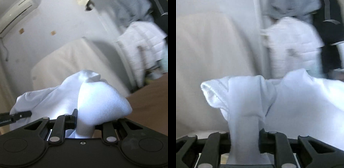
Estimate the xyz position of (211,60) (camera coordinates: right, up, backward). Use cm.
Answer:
(-26.1, 13.4, -74.8)

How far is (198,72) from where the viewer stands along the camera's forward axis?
0.705m

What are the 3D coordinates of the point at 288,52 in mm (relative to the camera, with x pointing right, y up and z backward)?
(219, 241, -1068)

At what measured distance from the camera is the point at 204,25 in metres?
0.711

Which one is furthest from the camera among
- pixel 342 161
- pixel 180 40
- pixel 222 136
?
pixel 180 40

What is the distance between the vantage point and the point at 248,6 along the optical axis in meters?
1.127

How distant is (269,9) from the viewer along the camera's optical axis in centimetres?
119.7

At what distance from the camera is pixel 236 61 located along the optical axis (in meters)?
0.823

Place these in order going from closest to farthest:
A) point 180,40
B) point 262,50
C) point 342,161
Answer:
point 342,161, point 180,40, point 262,50

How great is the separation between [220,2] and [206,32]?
45.7cm

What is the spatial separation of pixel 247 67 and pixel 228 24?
28.2cm

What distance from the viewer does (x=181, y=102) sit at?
627 millimetres

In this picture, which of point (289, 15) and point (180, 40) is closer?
point (180, 40)

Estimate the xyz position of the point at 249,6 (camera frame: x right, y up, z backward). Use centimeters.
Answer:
(-8.0, 68.1, -113.5)

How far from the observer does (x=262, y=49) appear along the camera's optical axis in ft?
3.479

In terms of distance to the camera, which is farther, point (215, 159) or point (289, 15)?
point (289, 15)

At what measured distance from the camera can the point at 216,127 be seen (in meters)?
0.745

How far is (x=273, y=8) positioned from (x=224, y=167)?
1.348 metres

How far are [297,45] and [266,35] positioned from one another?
0.268m

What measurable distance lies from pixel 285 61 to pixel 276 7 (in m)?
0.534

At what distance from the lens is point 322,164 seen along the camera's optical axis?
6.2 centimetres

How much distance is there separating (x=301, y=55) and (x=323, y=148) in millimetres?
1149

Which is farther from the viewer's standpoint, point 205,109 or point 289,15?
point 289,15
